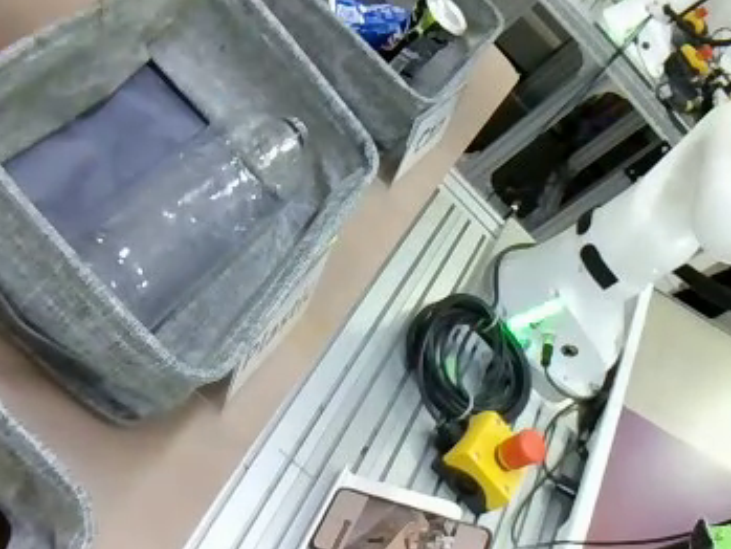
quick q: pixel (250, 319) under 8.5 inches from the cam?
1) No
2) Yes
Answer: 1)
Tell me which of pixel (539, 325) and pixel (281, 317) sits nearer to the lens.
1) pixel (539, 325)
2) pixel (281, 317)
Answer: 2)
I'd like to know the distance between pixel (407, 89) and pixel (533, 508).
1) 19 inches
2) 29 inches
3) 43 inches
Answer: 1)
Camera-to-pixel (227, 394) range?
1) 9 inches
2) 20 inches
Answer: 2)
